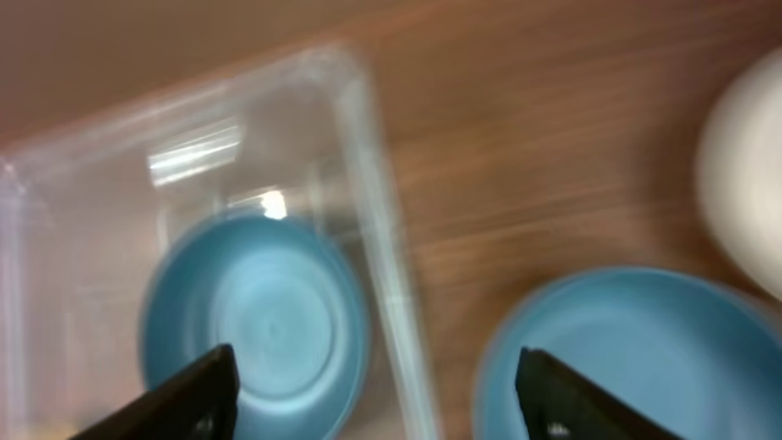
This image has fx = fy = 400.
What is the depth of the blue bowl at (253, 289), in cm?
36.4
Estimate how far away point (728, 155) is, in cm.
30.5
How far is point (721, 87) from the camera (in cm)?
31.5
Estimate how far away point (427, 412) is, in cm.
32.8
